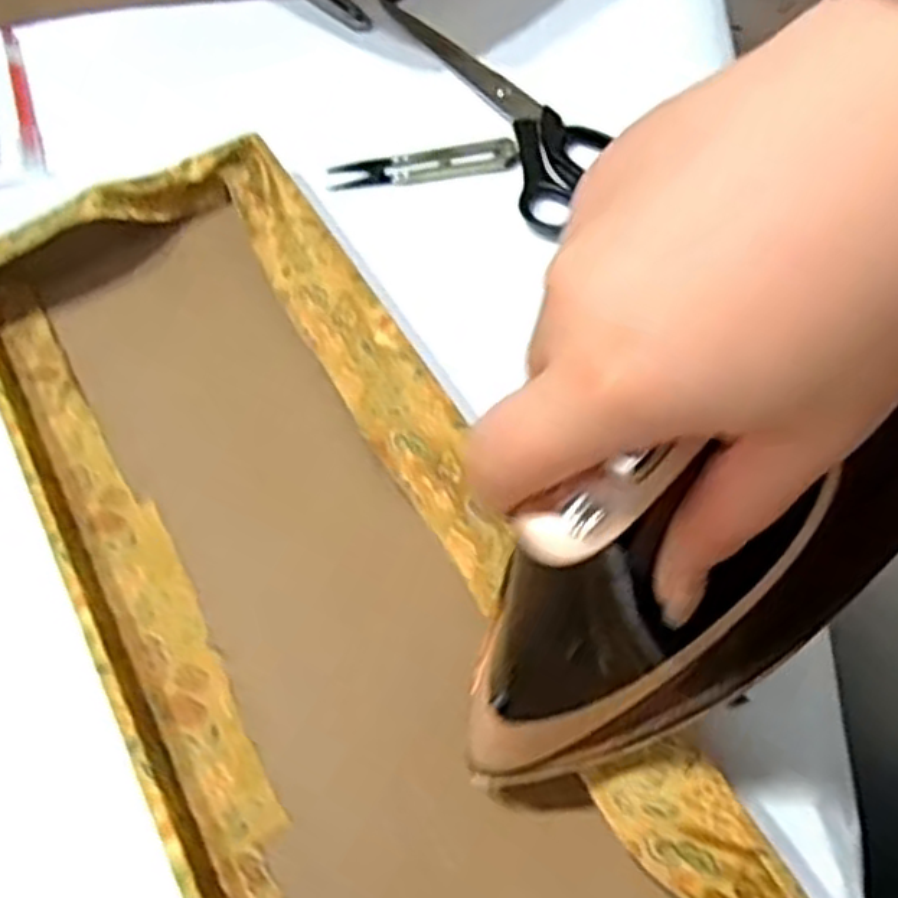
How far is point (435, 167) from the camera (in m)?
0.507
